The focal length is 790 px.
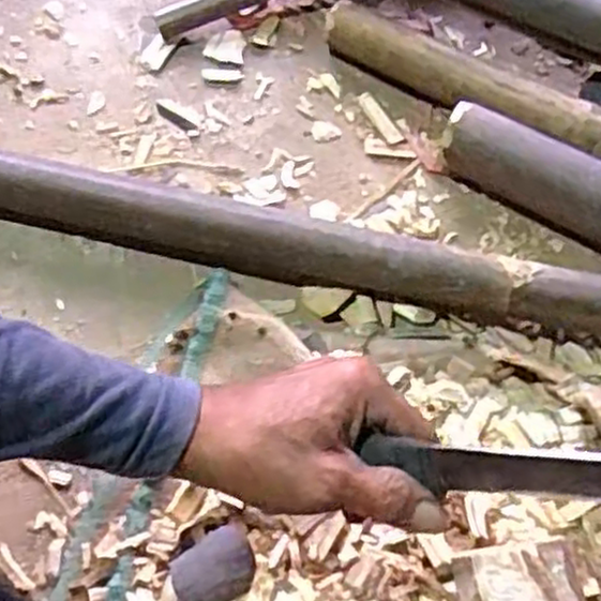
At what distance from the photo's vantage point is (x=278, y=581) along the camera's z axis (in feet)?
1.674

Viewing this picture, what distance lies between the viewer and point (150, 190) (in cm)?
58.0

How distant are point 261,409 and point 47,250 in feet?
0.979

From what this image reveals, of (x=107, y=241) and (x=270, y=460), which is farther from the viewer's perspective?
(x=107, y=241)

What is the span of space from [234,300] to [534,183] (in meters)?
0.245

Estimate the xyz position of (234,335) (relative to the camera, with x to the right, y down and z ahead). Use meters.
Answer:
(-0.046, 0.023, 0.561)

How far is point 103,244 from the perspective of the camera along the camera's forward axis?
610 millimetres

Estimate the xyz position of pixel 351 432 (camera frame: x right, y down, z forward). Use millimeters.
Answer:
(26, 64, 408)

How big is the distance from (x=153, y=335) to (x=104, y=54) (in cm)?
27.2

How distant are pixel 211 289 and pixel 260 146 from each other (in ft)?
0.464

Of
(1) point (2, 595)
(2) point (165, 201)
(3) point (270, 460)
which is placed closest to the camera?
(3) point (270, 460)

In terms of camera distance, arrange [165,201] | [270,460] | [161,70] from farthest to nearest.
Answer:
[161,70] > [165,201] > [270,460]

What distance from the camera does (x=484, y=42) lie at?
2.250 ft

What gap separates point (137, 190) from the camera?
0.580 m

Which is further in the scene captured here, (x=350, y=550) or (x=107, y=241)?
(x=107, y=241)

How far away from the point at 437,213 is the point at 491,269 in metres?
0.093

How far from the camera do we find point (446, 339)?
56.9 cm

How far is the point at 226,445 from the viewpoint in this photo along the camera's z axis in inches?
14.98

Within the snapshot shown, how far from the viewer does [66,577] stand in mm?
515

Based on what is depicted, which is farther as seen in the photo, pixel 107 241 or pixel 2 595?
pixel 107 241

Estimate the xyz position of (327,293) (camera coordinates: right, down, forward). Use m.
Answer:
(0.020, -0.007, 0.589)

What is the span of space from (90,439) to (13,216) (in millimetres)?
302

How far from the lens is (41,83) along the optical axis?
66.8 cm
